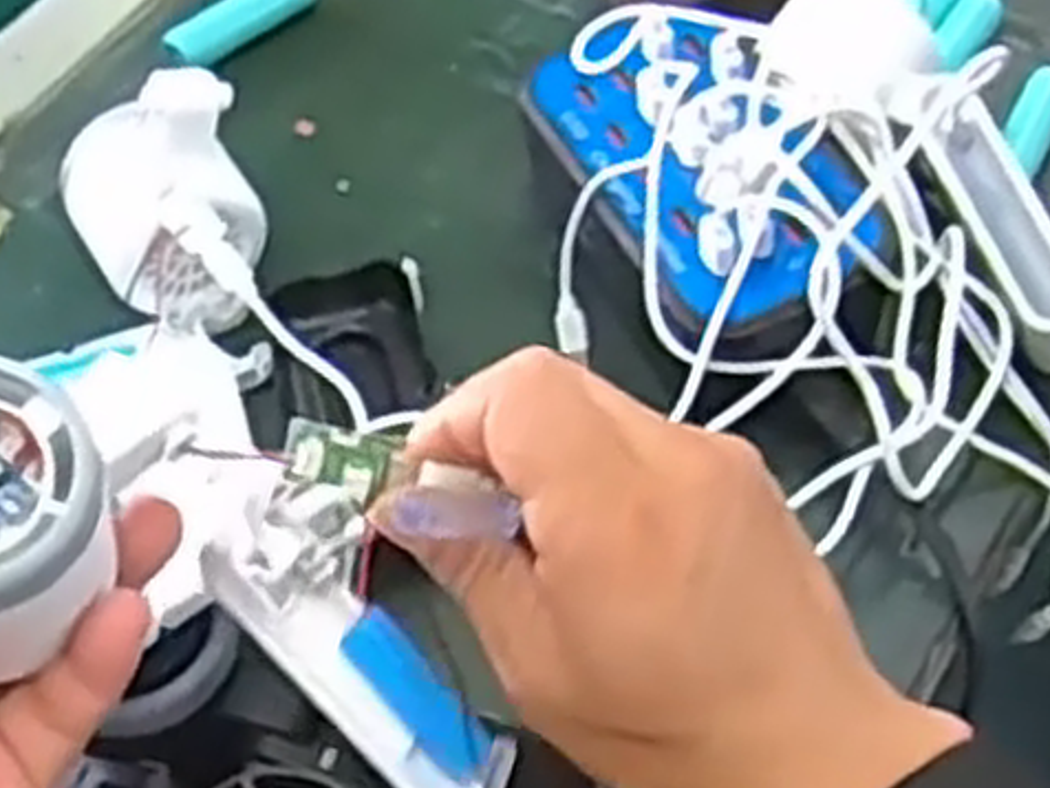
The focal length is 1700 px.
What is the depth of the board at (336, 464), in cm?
40.6
